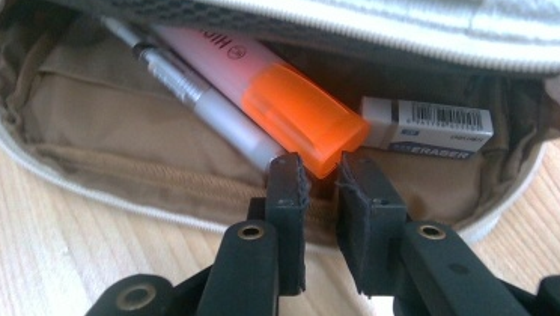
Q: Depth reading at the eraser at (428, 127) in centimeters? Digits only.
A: 10.8
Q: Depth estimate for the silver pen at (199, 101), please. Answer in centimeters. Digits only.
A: 10.7
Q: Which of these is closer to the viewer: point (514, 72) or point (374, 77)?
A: point (514, 72)
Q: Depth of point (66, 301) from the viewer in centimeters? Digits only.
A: 11.7
